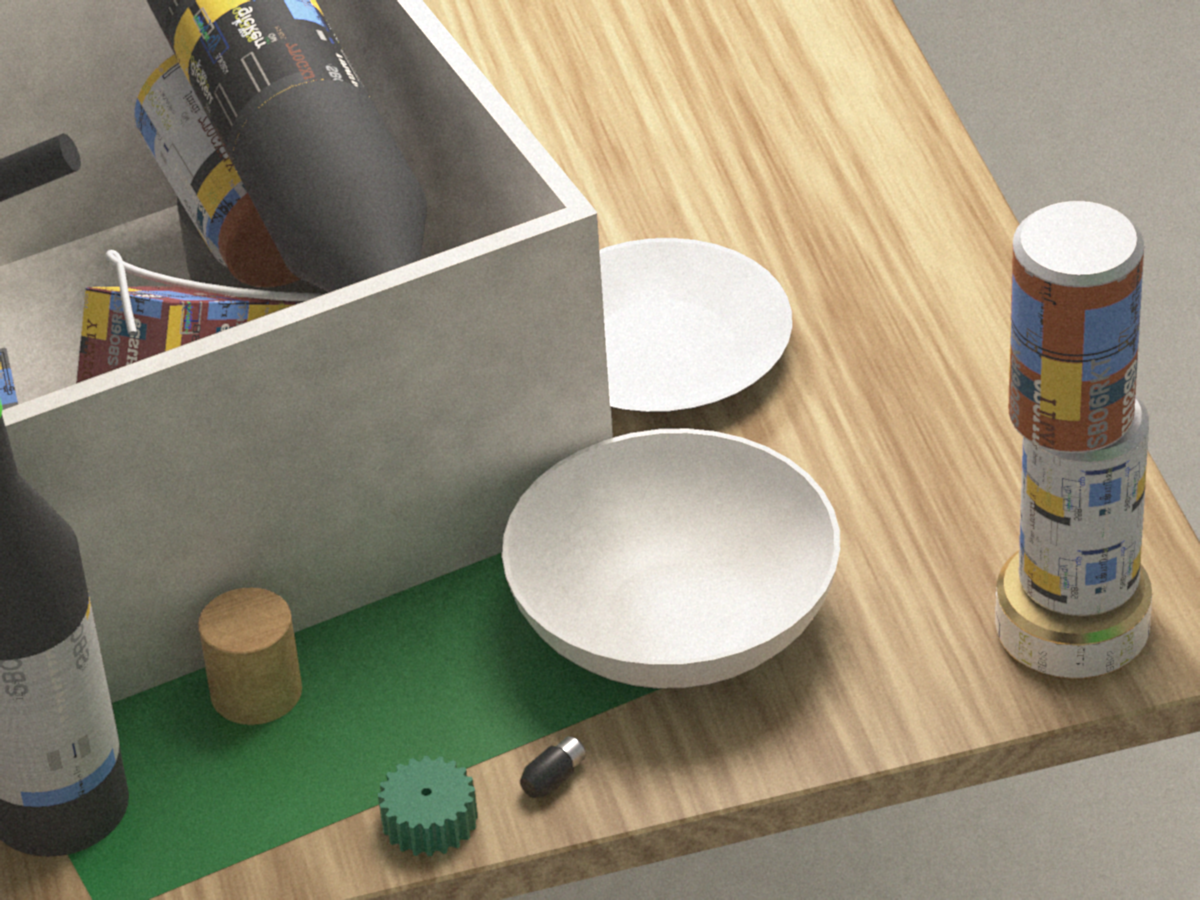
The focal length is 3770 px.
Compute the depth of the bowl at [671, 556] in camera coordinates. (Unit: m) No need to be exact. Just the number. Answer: 2.1
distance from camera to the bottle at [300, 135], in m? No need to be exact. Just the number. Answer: 2.1
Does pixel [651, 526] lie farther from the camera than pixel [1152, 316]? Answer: no
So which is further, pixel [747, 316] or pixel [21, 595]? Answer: pixel [747, 316]
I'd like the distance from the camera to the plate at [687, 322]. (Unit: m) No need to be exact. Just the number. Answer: 2.3
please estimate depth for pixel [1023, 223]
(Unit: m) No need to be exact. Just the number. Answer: 1.9
